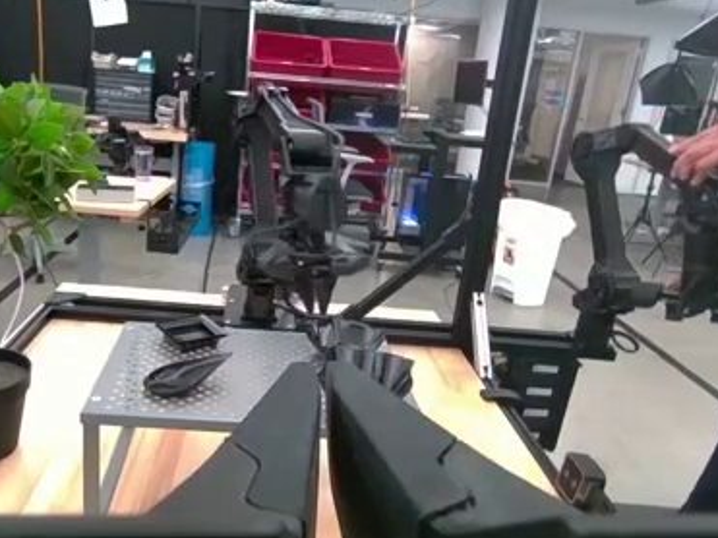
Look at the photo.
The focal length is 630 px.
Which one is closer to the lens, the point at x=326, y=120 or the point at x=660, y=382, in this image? The point at x=660, y=382
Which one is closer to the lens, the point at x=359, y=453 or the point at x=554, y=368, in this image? The point at x=359, y=453
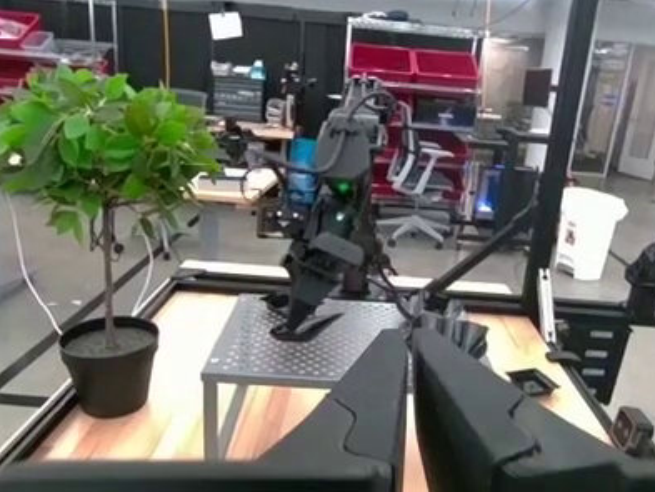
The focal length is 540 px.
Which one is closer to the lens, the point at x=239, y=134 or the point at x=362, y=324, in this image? The point at x=362, y=324
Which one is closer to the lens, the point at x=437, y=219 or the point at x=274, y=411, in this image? The point at x=274, y=411
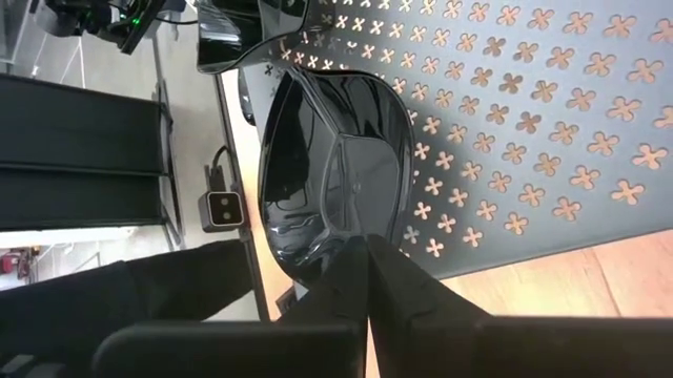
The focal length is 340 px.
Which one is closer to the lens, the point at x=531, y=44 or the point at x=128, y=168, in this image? The point at x=531, y=44
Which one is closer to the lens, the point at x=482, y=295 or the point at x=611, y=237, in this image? The point at x=611, y=237
